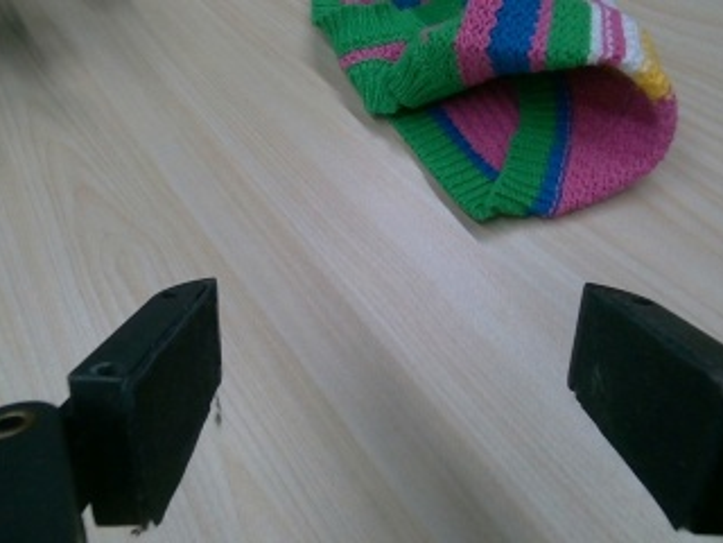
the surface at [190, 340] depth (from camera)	8 centimetres
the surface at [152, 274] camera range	21 centimetres
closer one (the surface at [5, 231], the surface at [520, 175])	the surface at [520, 175]
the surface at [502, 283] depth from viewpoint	18 centimetres
